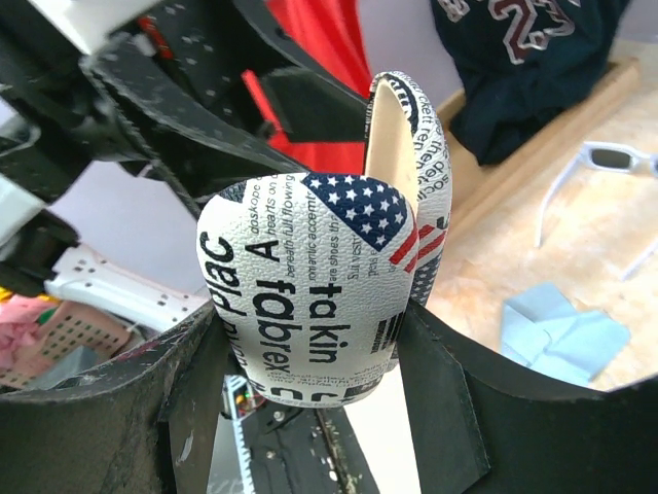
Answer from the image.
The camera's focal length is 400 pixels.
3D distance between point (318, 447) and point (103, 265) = 354 mm
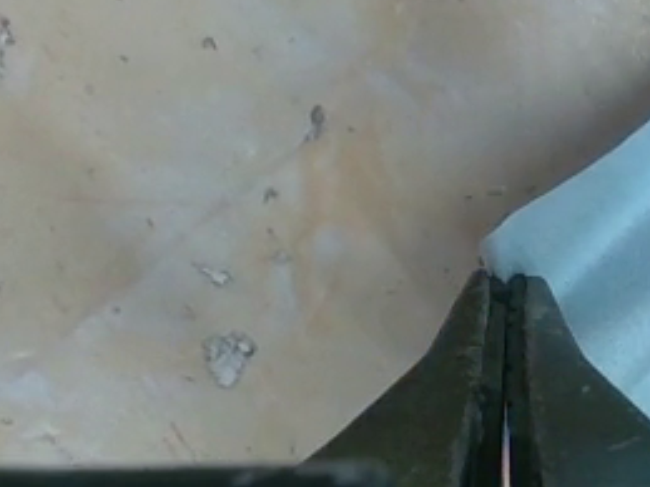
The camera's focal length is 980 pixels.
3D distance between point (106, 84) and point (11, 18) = 19 mm
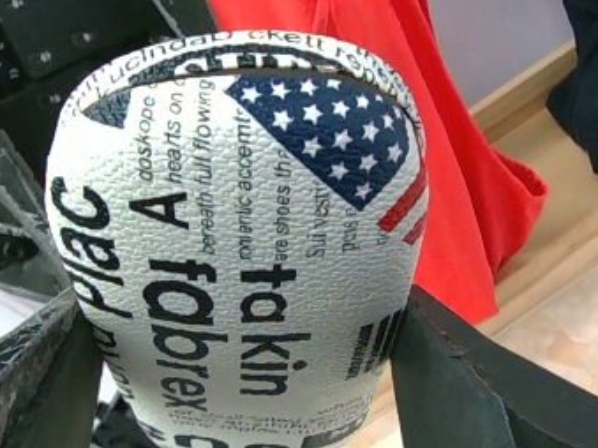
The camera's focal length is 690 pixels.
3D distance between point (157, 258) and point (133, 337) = 25 mm
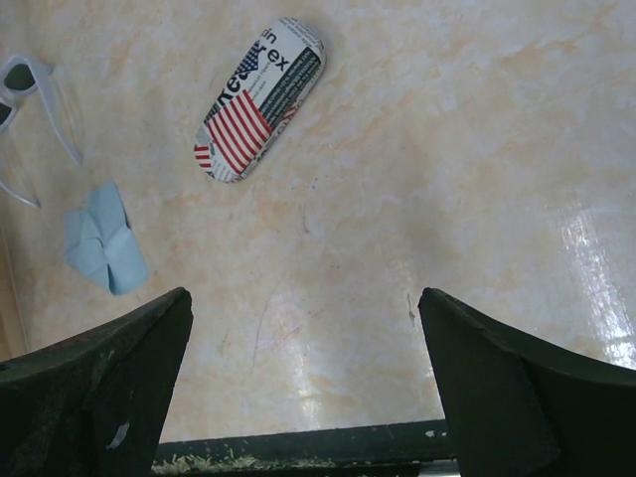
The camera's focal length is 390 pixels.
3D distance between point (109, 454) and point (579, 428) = 95 mm
